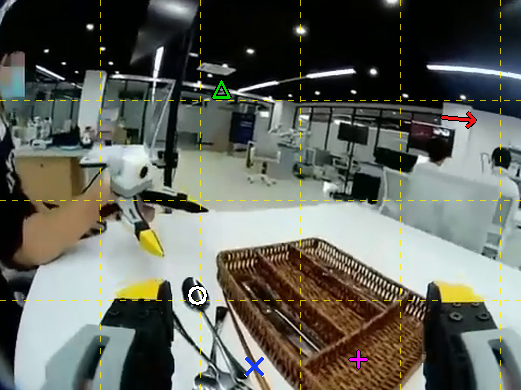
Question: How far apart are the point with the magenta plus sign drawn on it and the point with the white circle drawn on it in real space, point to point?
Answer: 0.26 m

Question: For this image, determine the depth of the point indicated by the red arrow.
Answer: 2.85 m

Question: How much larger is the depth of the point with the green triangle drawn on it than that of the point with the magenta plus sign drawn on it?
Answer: 5.24 m

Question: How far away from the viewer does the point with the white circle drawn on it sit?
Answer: 0.33 m

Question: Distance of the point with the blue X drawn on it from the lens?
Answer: 0.23 m

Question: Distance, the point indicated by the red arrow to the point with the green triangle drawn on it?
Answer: 6.07 m

